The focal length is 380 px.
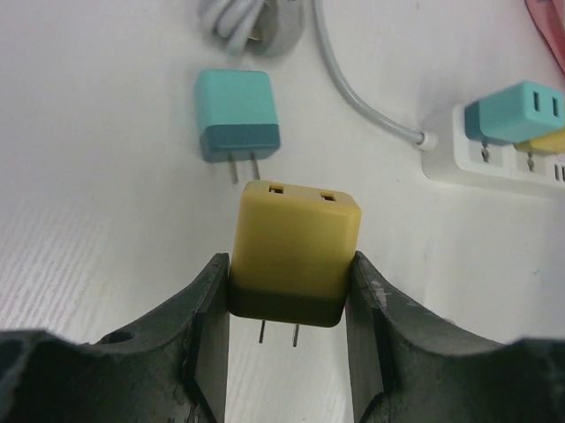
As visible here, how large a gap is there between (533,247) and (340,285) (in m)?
0.274

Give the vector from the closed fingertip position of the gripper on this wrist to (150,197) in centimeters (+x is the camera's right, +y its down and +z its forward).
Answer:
(-7.4, -2.6, 5.7)

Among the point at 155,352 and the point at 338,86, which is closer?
the point at 155,352

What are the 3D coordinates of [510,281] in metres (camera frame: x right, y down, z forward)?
(0.186, 0.057, 0.302)

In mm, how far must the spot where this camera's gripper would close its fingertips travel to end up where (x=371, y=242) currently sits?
121

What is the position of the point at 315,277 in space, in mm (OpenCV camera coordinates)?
(11, 22, 126)

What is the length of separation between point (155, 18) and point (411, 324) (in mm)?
218

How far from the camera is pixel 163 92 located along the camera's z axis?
0.216 meters

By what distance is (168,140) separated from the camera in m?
0.214

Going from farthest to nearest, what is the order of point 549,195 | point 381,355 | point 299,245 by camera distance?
point 549,195 > point 299,245 > point 381,355

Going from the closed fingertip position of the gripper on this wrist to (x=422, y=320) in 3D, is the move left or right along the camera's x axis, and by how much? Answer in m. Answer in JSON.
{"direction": "right", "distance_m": 0.027}

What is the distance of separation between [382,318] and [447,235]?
22.2cm

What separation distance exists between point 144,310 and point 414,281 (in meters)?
0.178

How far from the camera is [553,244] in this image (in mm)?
328

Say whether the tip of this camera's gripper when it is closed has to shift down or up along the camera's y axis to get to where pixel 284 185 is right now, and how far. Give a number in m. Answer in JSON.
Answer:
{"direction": "up", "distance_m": 0.028}

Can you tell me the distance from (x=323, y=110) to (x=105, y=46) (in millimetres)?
133

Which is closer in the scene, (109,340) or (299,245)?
(109,340)

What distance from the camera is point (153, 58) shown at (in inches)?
8.50

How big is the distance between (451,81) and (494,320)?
194mm

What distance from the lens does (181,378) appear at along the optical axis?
74 millimetres

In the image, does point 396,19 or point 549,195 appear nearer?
point 396,19

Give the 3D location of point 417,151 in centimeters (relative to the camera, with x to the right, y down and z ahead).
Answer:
(10.1, -4.5, 28.2)

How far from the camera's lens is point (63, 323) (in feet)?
0.606

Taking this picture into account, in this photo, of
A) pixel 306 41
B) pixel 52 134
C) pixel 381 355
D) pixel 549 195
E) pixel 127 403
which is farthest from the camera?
pixel 549 195

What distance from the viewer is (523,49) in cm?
34.7

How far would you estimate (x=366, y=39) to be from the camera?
277 millimetres

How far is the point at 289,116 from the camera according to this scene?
24.5 cm
